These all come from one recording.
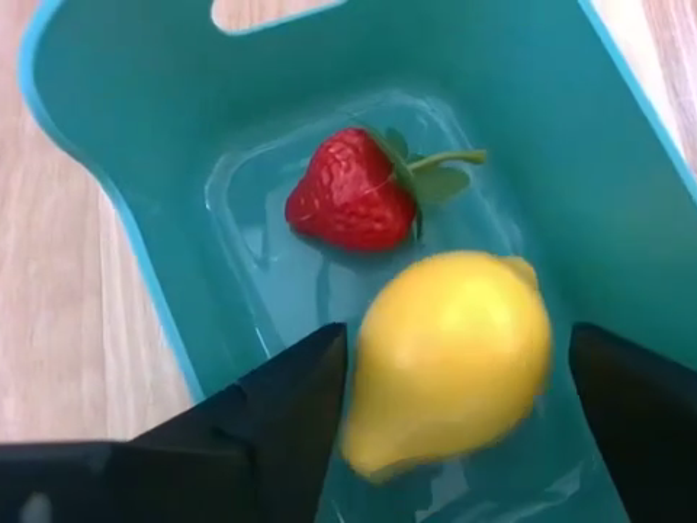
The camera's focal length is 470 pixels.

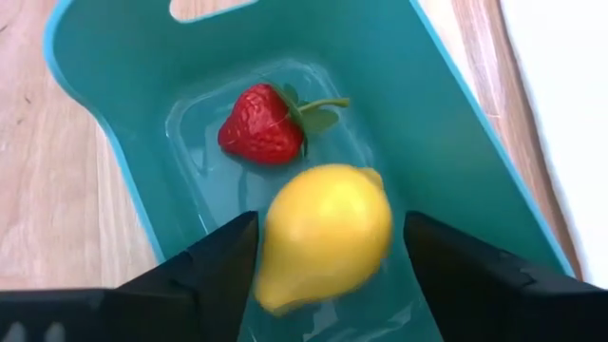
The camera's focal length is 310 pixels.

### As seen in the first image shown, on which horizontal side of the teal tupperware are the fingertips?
right

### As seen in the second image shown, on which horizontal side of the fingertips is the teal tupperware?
left

